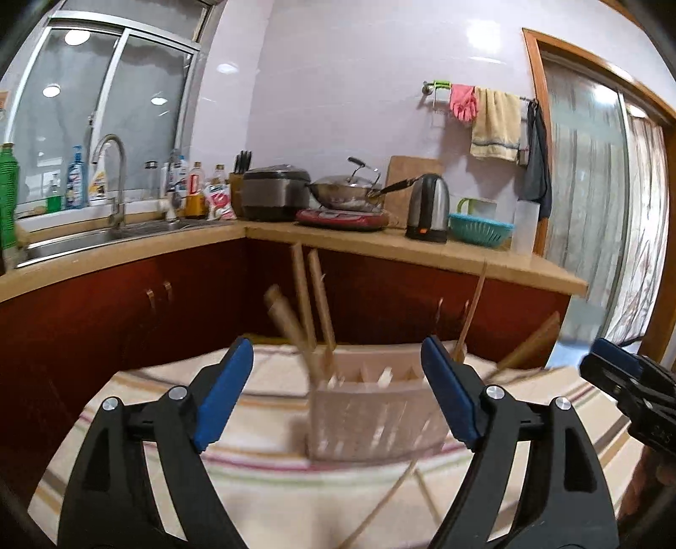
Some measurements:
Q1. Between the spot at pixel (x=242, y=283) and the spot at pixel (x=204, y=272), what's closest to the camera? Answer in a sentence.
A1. That's the spot at pixel (x=204, y=272).

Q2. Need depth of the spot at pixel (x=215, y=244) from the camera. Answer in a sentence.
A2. It's about 76.1 cm away.

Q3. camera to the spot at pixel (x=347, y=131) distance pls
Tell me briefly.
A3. 121.5 cm from the camera.

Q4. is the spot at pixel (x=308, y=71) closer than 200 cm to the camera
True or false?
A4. True.

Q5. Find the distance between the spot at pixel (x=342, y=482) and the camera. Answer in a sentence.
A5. The depth is 23.0 cm.

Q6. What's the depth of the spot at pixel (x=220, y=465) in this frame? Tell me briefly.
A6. Around 22.6 cm.

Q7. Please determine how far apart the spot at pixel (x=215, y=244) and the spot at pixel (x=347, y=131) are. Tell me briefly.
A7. 90.0 cm

